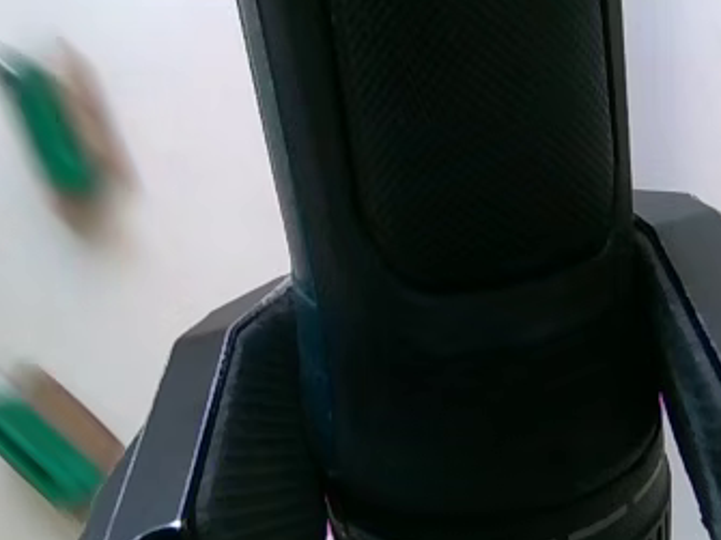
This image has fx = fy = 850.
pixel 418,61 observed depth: 6.2 cm.
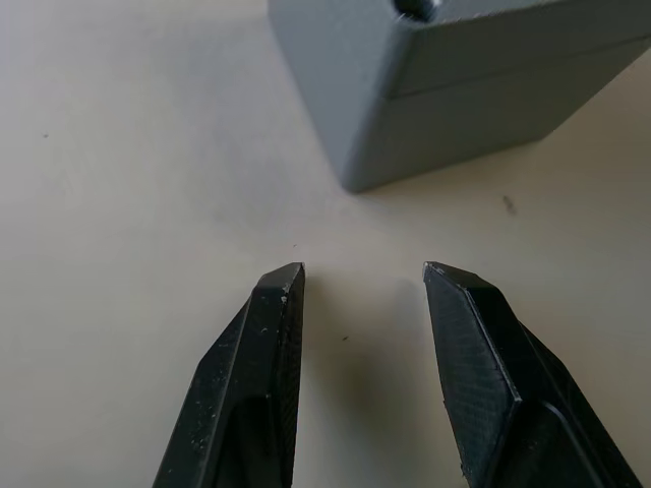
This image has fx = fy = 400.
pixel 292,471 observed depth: 7.3 cm.
